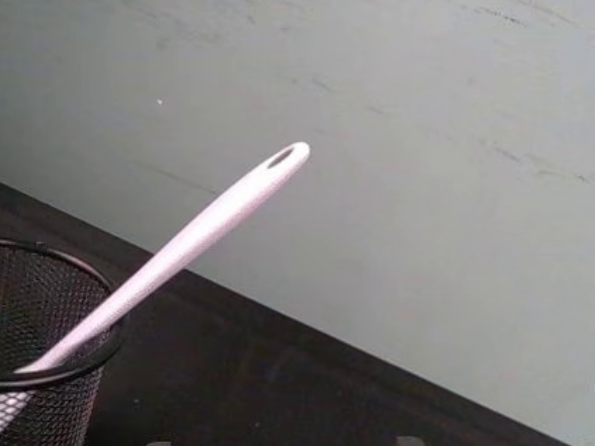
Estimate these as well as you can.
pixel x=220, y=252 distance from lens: 0.780 m
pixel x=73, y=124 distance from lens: 0.769 m
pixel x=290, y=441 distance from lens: 0.317 m
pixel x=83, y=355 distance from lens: 0.199 m
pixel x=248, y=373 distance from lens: 0.354 m
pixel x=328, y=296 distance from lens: 0.765 m
